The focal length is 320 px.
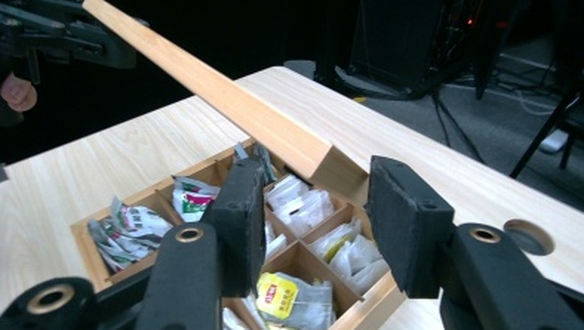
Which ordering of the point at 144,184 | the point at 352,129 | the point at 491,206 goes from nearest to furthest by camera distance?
the point at 491,206 → the point at 144,184 → the point at 352,129

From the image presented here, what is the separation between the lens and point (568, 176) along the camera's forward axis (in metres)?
1.320

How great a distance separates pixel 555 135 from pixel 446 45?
71.5 centimetres

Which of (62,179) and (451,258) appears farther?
(62,179)

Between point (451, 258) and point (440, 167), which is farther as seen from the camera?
point (440, 167)

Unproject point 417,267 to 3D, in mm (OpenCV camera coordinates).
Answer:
(28, 23, 72)

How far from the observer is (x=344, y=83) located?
182.9cm

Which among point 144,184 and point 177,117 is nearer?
point 144,184

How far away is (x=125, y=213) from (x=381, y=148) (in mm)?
356

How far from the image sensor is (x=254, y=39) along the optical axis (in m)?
1.232

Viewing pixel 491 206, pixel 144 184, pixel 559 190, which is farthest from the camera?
pixel 559 190

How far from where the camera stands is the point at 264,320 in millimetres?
247

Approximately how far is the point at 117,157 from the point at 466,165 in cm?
51.1

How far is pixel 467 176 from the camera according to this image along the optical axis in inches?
17.40

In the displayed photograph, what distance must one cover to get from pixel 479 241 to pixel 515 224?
399 mm

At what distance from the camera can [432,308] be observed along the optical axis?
1.008 ft

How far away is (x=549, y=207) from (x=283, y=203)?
1.093 ft

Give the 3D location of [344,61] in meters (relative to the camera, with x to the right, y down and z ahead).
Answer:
(0.302, -0.596, 1.840)

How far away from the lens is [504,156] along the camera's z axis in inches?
55.88

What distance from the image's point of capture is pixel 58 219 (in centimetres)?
39.2

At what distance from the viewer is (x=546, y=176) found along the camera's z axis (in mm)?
1320

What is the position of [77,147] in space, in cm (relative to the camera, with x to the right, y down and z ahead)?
(-33.7, -2.8, 50.0)

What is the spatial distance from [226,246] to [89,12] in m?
0.251
